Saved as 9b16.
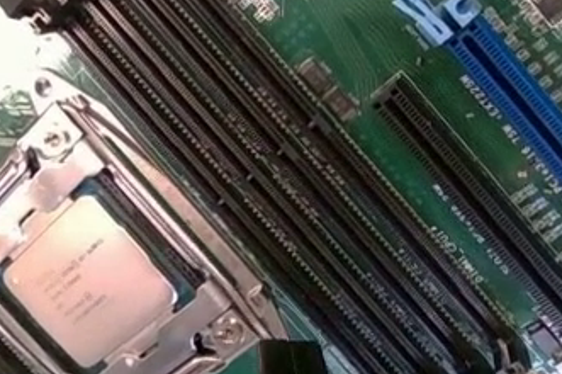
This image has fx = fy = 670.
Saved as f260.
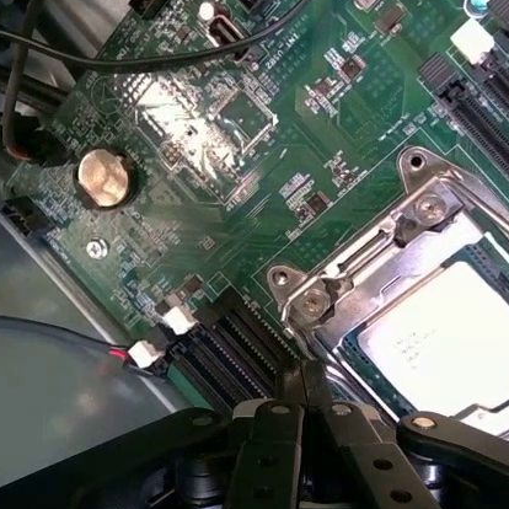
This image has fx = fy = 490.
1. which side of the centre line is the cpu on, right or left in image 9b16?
left
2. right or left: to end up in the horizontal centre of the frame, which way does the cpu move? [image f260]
left
